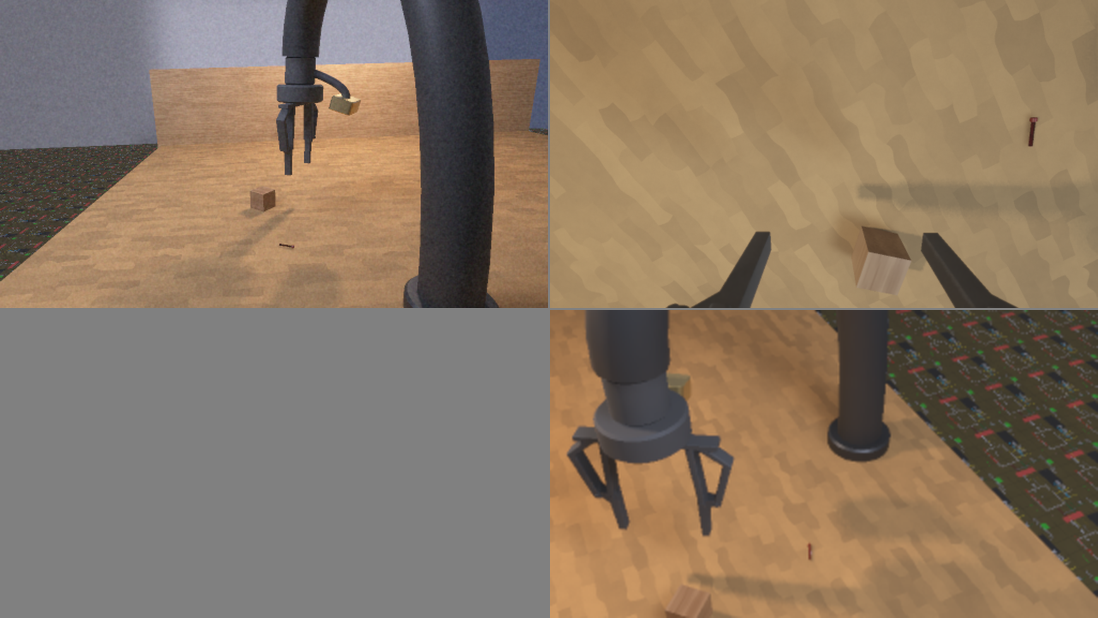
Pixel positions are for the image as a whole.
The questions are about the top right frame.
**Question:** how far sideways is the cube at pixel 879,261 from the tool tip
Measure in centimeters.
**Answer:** 3.0 cm right

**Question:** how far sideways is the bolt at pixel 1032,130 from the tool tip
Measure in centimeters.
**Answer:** 14.9 cm right

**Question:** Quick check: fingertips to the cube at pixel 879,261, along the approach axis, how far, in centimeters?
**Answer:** 4.2 cm

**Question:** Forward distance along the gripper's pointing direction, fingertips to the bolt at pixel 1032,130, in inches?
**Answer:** 2.9 in

